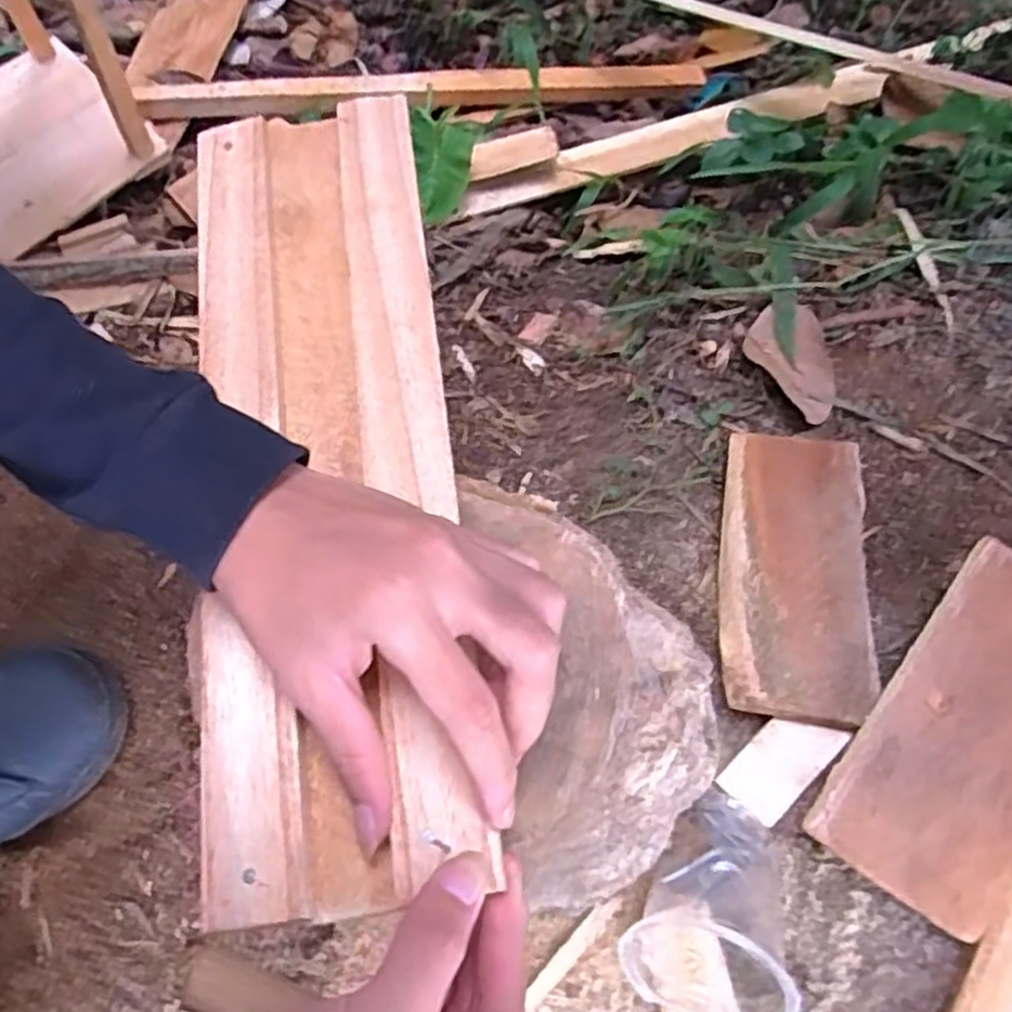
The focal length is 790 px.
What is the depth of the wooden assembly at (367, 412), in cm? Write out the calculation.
Endpoints: (313, 122), (351, 919)
Real span ~ 35.7 cm
Span in pixels = sqrt((351 - 313)**2 + (919 - 122)**2) = 798 px
Distance = focal length * real span / span in pixels = 790 * 35.7 / 798 = 35.3 cm
